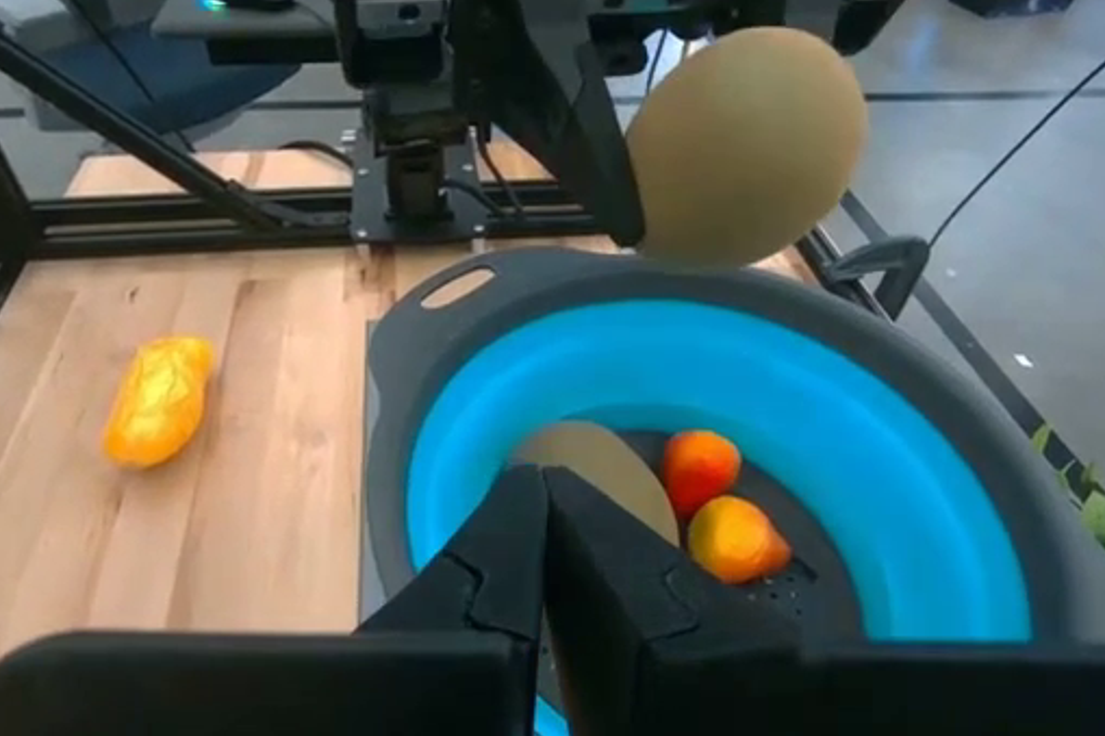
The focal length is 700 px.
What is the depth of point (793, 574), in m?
0.263
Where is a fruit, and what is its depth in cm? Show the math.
Location: (739, 548)
Opposite edges: (706, 507), (761, 577)
Apparent span = √((761 - 706)² + (577 - 507)²) = 89 px
True span ≈ 3.2 cm
Depth = focal length · true span / apparent span = 700 · 3.2 / 89 = 25.2 cm
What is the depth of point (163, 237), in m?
0.638
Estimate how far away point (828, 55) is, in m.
0.156
